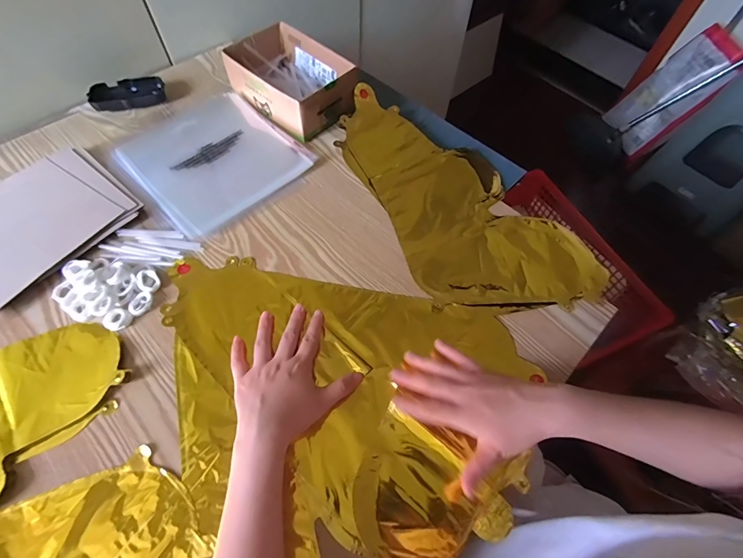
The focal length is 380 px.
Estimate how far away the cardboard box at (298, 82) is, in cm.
59.9
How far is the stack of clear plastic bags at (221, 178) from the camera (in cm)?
55.7
